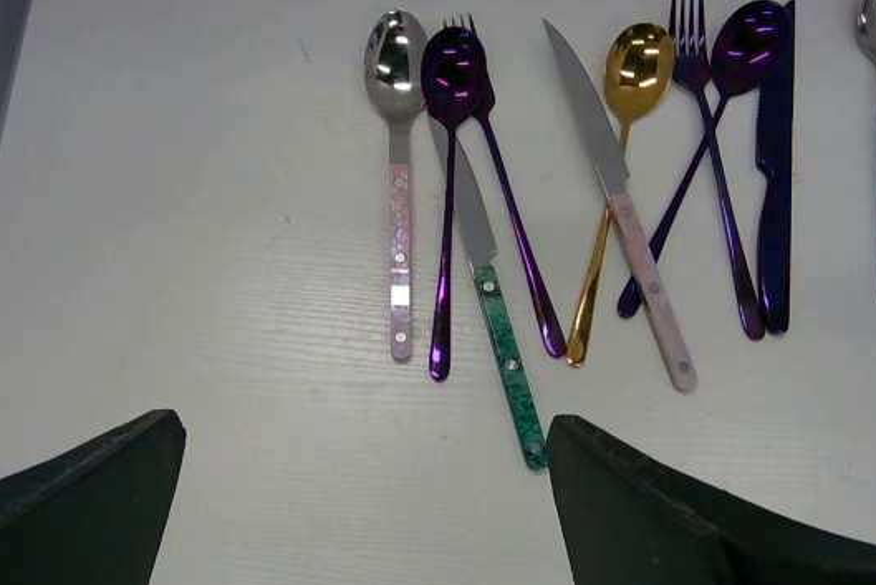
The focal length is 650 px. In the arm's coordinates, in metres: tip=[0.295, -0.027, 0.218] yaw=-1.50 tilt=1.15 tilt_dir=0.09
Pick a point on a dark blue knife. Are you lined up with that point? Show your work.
Dark blue knife: at (775, 159)
Where the gripper would land if lowered vertically: (394, 486)
Offset right in the picture ≈ 0.219 m
Offset up in the picture ≈ 0.183 m
Picture right, in the arm's axes = (cos(yaw), sin(yaw)) = (cos(-1.50), sin(-1.50)) = (0.071, -0.997)
Picture up, in the arm's axes = (-sin(yaw), cos(yaw)) = (0.997, 0.071)
Move = offset right * picture right + offset up * picture up = 0.219 * (0.071, -0.997) + 0.183 * (0.997, 0.071) = (0.198, -0.205) m
Target = tip + move = (0.295, -0.027) + (0.198, -0.205) = (0.493, -0.232) m
Distance to move = sqrt(0.198^2 + (-0.205)^2) = 0.285 m
Lined up (within 0.02 m)? 0.285 >= 0.02, so no
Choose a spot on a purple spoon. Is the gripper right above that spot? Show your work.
Purple spoon: at (752, 43)
Where the gripper would land if lowered vertically: (394, 486)
Offset right in the picture ≈ 0.207 m
Offset up in the picture ≈ 0.248 m
Picture right, in the arm's axes = (cos(yaw), sin(yaw)) = (cos(-1.50), sin(-1.50)) = (0.071, -0.997)
Picture up, in the arm's axes = (-sin(yaw), cos(yaw)) = (0.997, 0.071)
Move = offset right * picture right + offset up * picture up = 0.207 * (0.071, -0.997) + 0.248 * (0.997, 0.071) = (0.262, -0.189) m
Target = tip + move = (0.295, -0.027) + (0.262, -0.189) = (0.557, -0.216) m
Distance to move = sqrt(0.262^2 + (-0.189)^2) = 0.323 m
Lined up (within 0.02 m)? 0.323 >= 0.02, so no
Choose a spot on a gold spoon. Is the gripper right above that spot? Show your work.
Gold spoon: at (638, 70)
Where the gripper would land if lowered vertically: (394, 486)
Offset right in the picture ≈ 0.140 m
Offset up in the picture ≈ 0.231 m
Picture right, in the arm's axes = (cos(yaw), sin(yaw)) = (cos(-1.50), sin(-1.50)) = (0.071, -0.997)
Picture up, in the arm's axes = (-sin(yaw), cos(yaw)) = (0.997, 0.071)
Move = offset right * picture right + offset up * picture up = 0.140 * (0.071, -0.997) + 0.231 * (0.997, 0.071) = (0.240, -0.123) m
Target = tip + move = (0.295, -0.027) + (0.240, -0.123) = (0.535, -0.150) m
Distance to move = sqrt(0.240^2 + (-0.123)^2) = 0.270 m
Lined up (within 0.02 m)? 0.270 >= 0.02, so no
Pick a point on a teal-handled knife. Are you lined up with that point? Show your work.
Teal-handled knife: at (477, 234)
Where the gripper would land if lowered vertically: (394, 486)
Offset right in the picture ≈ 0.047 m
Offset up in the picture ≈ 0.142 m
Picture right, in the arm's axes = (cos(yaw), sin(yaw)) = (cos(-1.50), sin(-1.50)) = (0.071, -0.997)
Picture up, in the arm's axes = (-sin(yaw), cos(yaw)) = (0.997, 0.071)
Move = offset right * picture right + offset up * picture up = 0.047 * (0.071, -0.997) + 0.142 * (0.997, 0.071) = (0.145, -0.037) m
Target = tip + move = (0.295, -0.027) + (0.145, -0.037) = (0.440, -0.064) m
Distance to move = sqrt(0.145^2 + (-0.037)^2) = 0.150 m
Lined up (within 0.02 m)? 0.150 >= 0.02, so no
